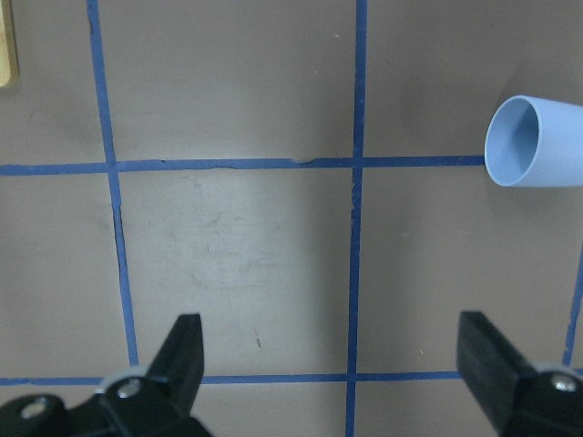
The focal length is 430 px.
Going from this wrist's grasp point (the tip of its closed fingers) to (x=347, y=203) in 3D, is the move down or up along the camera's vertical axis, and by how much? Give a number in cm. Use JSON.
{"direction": "up", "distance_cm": 5.2}

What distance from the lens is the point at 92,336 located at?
45.4 cm

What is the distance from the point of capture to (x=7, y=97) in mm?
391

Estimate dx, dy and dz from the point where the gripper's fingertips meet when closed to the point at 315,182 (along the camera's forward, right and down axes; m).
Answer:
(0.256, 0.005, -0.072)

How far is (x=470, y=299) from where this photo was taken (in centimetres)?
44.9

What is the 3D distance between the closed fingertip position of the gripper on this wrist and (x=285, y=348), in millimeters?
320

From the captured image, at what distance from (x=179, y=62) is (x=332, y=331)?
30.8cm

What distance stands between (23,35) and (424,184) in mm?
394

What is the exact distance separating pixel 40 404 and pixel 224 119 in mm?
334

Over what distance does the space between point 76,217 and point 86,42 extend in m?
0.164

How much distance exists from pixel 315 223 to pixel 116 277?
0.212 metres

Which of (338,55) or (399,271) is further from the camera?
(399,271)

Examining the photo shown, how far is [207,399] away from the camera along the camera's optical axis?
1.561 ft

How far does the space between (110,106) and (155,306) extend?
20.5 cm

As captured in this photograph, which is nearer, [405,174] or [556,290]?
[405,174]

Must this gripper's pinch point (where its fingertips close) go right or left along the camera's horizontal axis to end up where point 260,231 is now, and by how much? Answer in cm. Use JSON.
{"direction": "left", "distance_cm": 5.0}

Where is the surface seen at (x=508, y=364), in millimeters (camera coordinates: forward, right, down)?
(109, 54, 38)

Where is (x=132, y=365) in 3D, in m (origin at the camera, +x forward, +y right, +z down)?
(0.463, -0.181, 0.162)

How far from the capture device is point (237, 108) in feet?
1.300

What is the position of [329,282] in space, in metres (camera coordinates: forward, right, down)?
(0.442, 0.032, 0.068)

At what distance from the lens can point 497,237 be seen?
0.432m

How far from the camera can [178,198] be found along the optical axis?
0.417 metres

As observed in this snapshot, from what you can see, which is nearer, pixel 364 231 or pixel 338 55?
pixel 338 55

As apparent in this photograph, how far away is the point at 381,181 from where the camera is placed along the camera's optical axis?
1.364ft

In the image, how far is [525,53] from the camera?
15.29 inches

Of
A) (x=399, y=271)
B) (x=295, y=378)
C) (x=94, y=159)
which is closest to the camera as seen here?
(x=94, y=159)

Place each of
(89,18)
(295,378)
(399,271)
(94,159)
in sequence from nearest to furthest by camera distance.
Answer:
(89,18) → (94,159) → (399,271) → (295,378)
